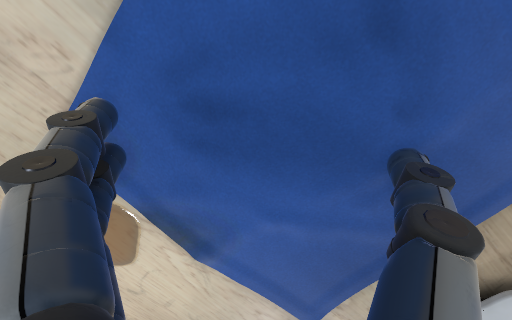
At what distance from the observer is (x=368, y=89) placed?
0.153m

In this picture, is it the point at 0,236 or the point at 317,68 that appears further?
the point at 317,68

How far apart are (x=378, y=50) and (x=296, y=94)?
0.051 m

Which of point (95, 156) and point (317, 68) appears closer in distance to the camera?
point (95, 156)

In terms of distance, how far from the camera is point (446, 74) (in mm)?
148

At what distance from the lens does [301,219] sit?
192 millimetres

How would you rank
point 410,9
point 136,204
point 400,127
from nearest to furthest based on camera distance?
point 410,9 < point 400,127 < point 136,204

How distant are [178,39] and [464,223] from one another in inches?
6.07

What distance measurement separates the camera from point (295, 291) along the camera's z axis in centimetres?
22.5

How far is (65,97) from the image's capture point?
0.165 m

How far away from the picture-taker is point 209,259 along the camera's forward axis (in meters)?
0.209

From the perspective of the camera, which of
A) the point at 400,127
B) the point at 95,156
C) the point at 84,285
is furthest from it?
the point at 400,127

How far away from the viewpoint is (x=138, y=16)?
14.0 centimetres

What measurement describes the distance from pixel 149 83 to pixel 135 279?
0.177 m

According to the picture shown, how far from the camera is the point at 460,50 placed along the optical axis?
0.143 meters

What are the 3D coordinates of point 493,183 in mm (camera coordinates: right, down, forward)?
(163, 16, 175)

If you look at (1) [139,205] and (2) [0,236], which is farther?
(1) [139,205]

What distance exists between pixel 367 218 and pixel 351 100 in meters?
0.090

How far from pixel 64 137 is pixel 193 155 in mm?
94

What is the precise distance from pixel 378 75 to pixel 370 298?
0.638 ft

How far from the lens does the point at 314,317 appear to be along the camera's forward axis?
235 millimetres

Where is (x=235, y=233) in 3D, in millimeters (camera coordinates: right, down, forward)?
(-16, 57, 200)

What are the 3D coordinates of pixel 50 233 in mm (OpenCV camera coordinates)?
(-39, 14, 49)
